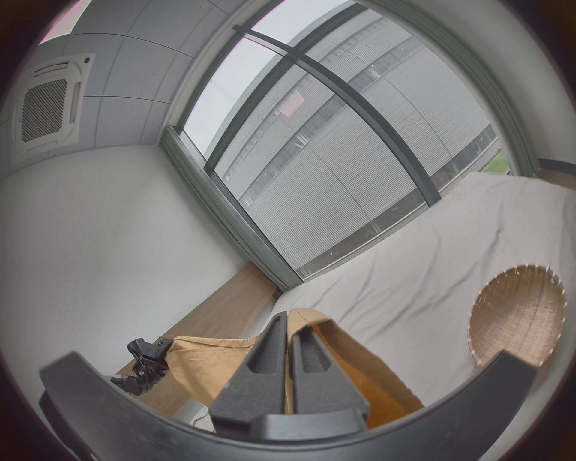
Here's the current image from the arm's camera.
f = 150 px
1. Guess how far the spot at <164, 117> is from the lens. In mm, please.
It's 1310 millimeters away.
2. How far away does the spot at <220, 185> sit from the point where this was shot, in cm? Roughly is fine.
About 162 centimeters.
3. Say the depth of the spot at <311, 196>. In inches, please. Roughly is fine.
Somewhere near 52 inches.
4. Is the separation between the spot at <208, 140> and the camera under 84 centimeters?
No
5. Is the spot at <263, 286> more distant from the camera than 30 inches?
Yes
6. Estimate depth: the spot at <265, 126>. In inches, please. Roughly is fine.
50 inches from the camera.
